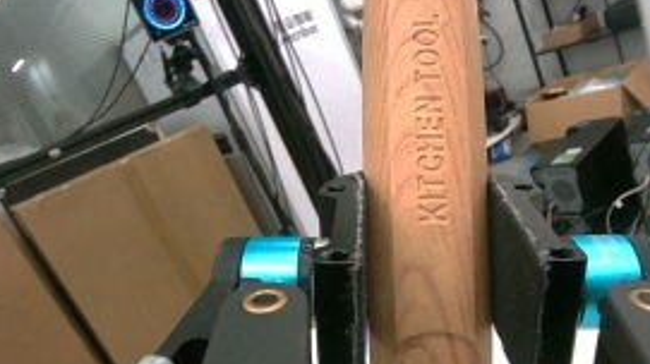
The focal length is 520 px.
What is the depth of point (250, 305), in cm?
6.9
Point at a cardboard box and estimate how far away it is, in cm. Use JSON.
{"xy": [125, 228], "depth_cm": 186.7}
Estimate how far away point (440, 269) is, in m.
0.095
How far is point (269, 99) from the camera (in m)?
1.479
